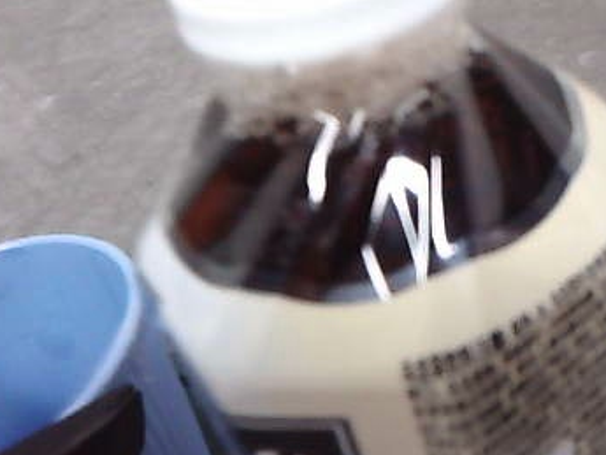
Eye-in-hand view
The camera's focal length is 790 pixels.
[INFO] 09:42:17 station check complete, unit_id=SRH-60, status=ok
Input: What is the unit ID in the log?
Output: SRH-60
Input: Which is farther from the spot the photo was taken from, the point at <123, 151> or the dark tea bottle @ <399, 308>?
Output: The point at <123, 151>
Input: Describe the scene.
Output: A clear bottle of dark liquid with a white cap and a cream label fills much of the view, resting against a plain grey surface. A blue, cup-like object is at the lower left, with a dark tip in front of it. The image is rather blurry.
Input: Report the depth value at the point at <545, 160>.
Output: 0.087m
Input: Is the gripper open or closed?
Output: It can't be told, because only a dark tip that may be part of the gripper is in view.
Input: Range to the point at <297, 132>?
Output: 0.089m
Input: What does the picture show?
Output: It shows a blurry close-up of a bottle of dark liquid with a cream label beside a blue cup-like object.
